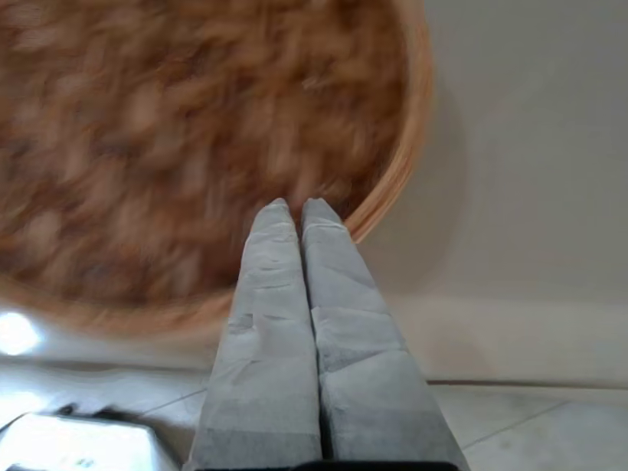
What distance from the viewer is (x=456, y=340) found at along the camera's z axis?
0.343m

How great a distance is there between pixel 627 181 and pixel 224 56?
310mm

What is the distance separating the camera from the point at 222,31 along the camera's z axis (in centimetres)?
24.3

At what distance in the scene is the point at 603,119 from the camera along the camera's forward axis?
15.57 inches

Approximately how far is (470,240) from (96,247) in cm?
25.4

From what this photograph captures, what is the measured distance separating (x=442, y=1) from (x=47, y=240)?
0.355 m

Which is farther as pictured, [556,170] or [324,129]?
[556,170]

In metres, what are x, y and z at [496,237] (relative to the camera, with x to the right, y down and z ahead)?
(0.127, 0.001, 0.363)

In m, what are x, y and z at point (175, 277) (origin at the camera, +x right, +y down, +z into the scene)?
(-0.062, 0.019, 0.215)

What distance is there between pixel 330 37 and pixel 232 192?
9.3 cm

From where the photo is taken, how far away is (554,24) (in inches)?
16.27

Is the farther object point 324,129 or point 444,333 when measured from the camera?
point 444,333

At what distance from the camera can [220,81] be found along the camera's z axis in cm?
23.8

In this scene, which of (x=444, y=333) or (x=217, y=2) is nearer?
(x=217, y=2)

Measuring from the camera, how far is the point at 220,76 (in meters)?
0.239

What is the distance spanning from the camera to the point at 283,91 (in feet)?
0.788

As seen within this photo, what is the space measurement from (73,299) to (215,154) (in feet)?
0.303

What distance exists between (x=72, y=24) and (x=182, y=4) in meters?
0.058

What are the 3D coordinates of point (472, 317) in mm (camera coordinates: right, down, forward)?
(105, 55, 348)

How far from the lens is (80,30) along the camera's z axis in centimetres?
23.6

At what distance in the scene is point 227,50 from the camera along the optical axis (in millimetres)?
242
